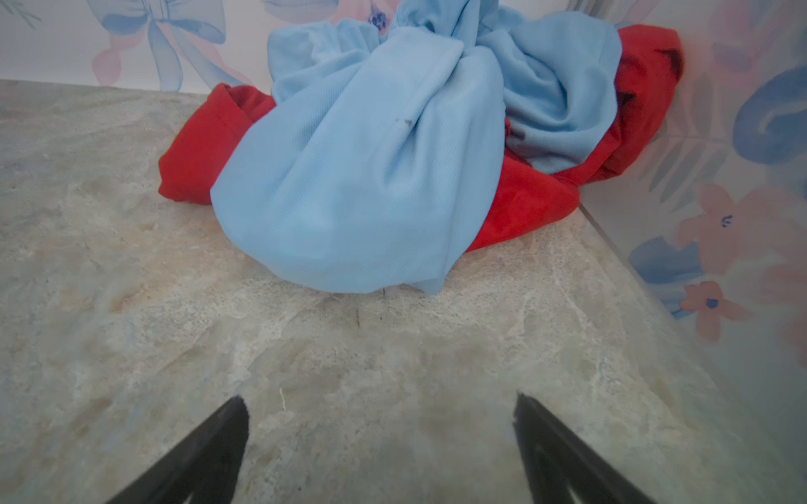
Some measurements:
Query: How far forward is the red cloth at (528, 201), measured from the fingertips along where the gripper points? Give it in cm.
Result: It's 15.0 centimeters.
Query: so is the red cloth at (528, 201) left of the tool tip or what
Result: No.
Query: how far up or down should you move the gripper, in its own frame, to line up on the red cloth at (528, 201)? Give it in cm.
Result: It's 2.1 centimeters up in the gripper's frame.
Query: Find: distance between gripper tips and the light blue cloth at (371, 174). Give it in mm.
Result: 106 millimeters.
